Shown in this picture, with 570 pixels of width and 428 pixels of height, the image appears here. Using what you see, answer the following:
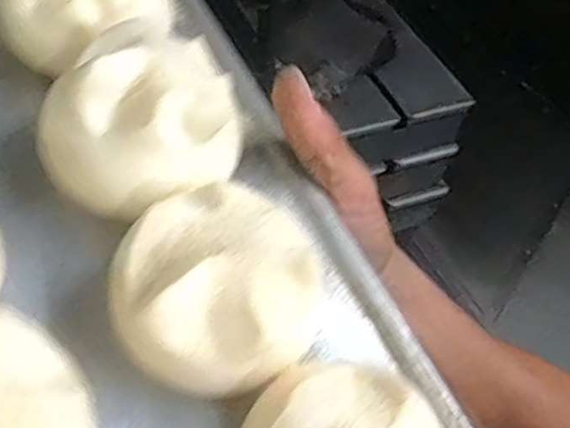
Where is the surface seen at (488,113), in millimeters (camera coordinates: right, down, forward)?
(400, -196, 1275)

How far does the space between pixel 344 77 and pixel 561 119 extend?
0.410 metres

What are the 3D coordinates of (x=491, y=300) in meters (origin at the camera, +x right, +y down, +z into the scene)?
(0.493, 0.206, 1.546)

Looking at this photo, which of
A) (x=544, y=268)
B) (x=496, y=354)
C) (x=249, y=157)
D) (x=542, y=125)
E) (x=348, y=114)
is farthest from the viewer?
(x=544, y=268)

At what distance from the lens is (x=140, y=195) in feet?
0.746

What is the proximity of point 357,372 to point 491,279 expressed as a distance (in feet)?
4.569

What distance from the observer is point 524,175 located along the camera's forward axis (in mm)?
1282

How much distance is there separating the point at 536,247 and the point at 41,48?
1286 millimetres

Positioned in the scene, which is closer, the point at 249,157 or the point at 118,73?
the point at 118,73

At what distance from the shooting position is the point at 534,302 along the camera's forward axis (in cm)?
146.0

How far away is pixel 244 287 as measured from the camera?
19.6 centimetres

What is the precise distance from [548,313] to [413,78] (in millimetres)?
703

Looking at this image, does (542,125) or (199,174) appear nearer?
(199,174)

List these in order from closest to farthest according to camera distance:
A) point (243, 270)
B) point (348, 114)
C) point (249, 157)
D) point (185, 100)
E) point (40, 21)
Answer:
1. point (243, 270)
2. point (185, 100)
3. point (40, 21)
4. point (249, 157)
5. point (348, 114)

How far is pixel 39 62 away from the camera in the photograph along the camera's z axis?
0.259 metres

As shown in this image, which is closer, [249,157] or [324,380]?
[324,380]

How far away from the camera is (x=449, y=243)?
154.2 cm

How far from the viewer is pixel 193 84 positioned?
0.224m

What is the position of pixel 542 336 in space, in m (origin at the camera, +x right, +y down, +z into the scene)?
(0.595, 0.283, 1.495)

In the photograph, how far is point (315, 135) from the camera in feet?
0.854

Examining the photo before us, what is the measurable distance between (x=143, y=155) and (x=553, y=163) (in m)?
1.131

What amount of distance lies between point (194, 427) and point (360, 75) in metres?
0.870

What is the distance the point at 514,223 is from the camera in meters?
1.383
